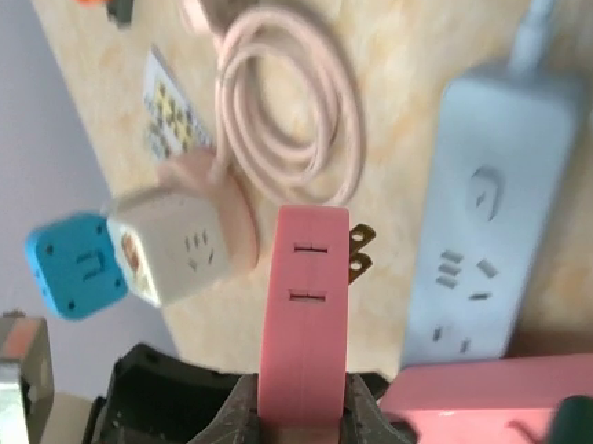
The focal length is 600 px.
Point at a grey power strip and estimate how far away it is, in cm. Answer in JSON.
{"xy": [513, 106], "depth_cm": 18.3}
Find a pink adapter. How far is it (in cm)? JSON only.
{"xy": [303, 336], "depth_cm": 11.6}
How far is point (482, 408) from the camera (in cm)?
22.4
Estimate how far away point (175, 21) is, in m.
0.390
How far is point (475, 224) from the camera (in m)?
0.215
